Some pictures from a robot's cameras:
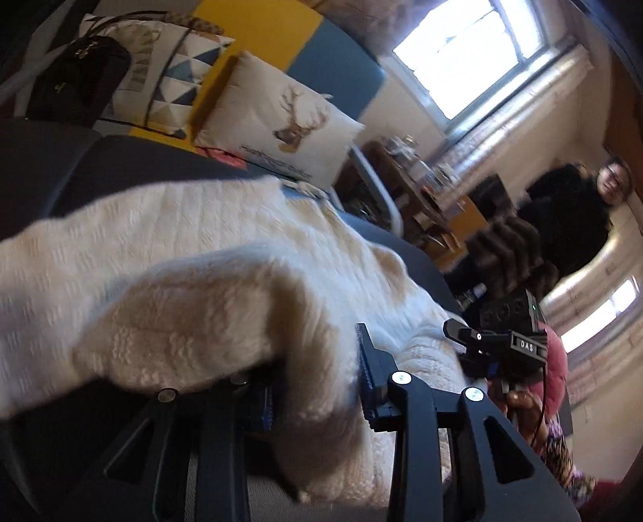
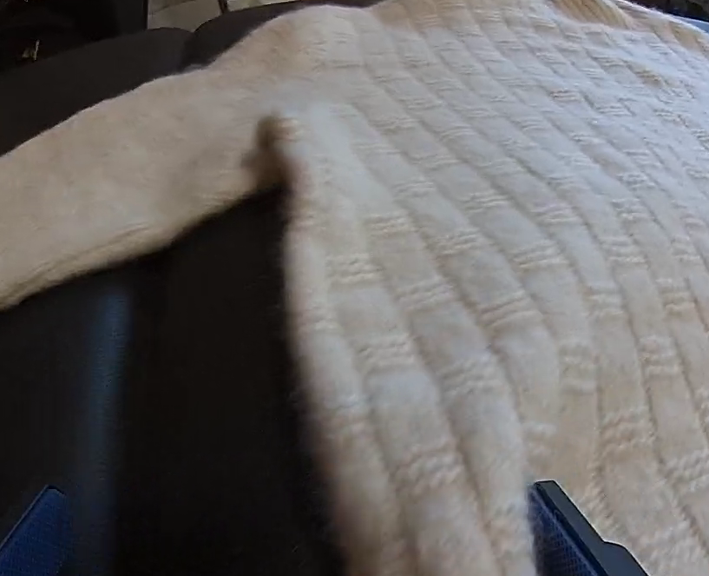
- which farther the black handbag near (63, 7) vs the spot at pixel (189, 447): black handbag near (63, 7)
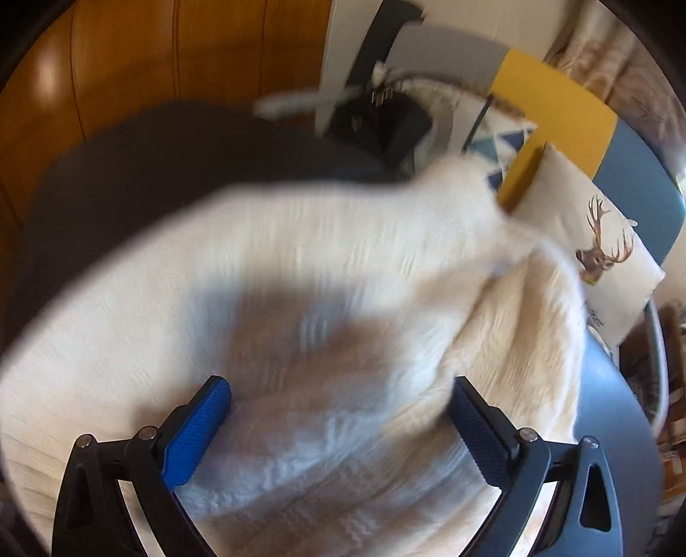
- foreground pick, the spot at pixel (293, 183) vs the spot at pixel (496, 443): spot at pixel (496, 443)
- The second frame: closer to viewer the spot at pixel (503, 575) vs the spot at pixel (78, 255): spot at pixel (503, 575)
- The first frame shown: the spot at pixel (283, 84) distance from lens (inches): 22
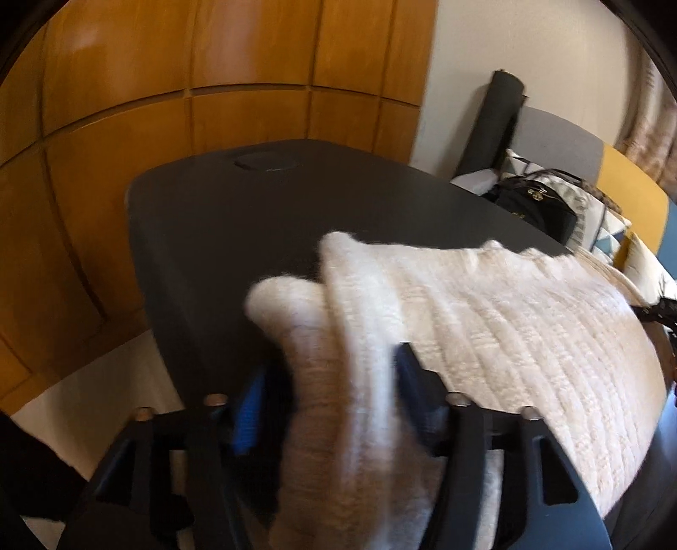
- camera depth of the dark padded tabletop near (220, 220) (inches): 10
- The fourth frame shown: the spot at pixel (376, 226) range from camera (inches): 11
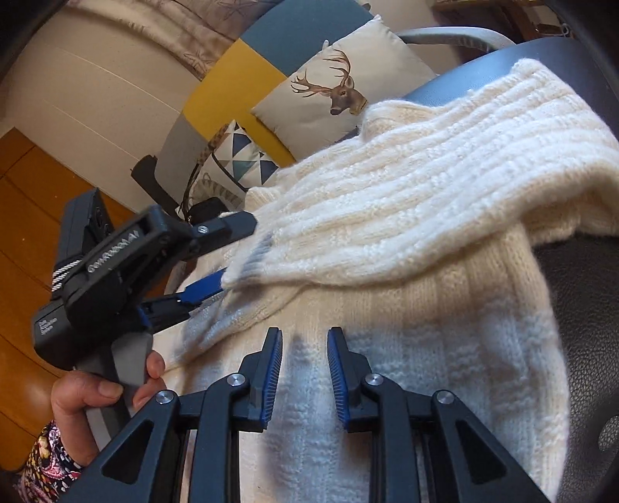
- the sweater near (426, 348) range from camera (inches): 3
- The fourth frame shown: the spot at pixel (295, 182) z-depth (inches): 14
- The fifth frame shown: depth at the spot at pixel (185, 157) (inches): 32
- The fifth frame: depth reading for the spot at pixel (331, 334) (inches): 4
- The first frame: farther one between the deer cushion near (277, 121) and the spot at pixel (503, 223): spot at pixel (503, 223)
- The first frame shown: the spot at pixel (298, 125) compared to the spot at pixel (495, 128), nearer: spot at pixel (298, 125)
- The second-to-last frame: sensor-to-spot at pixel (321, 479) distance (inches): 3
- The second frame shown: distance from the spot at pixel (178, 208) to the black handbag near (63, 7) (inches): 23
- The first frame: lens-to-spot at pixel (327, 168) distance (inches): 32
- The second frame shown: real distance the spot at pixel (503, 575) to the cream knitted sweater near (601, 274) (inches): 4
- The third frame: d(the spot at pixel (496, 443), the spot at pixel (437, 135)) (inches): 27
